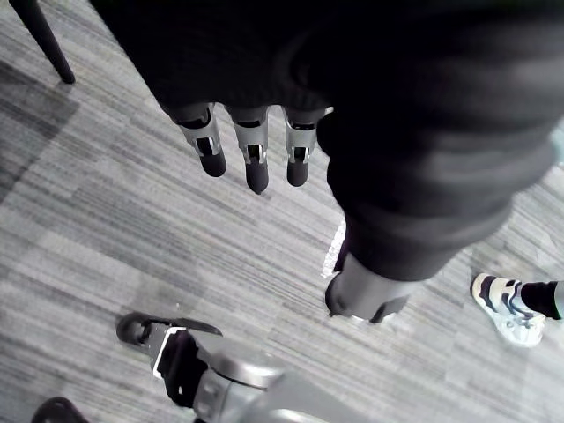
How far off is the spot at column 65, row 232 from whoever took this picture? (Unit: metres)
0.498

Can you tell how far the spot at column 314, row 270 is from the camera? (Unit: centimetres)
63.1

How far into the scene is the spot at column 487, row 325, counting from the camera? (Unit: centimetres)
76.7

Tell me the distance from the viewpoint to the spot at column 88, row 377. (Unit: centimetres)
48.4

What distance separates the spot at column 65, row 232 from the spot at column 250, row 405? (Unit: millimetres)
489

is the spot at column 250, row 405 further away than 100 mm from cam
Yep

